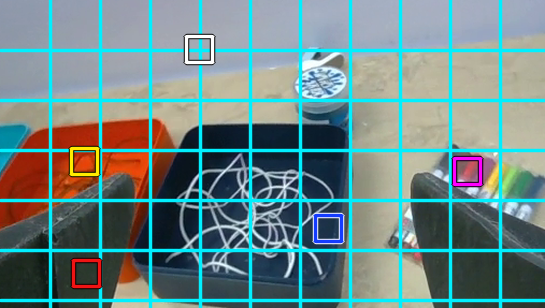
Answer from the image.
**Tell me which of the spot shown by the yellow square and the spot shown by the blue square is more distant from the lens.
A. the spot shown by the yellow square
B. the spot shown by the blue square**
A

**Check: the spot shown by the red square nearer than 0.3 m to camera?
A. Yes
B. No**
A

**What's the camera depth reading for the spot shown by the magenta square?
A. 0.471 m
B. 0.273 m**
A

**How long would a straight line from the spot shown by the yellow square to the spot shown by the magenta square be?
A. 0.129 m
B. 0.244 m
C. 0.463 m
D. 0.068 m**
C

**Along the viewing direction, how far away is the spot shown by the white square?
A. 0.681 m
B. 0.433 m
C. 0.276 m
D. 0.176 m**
A

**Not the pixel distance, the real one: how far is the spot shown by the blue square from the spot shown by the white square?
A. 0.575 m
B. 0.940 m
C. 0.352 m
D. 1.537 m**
C

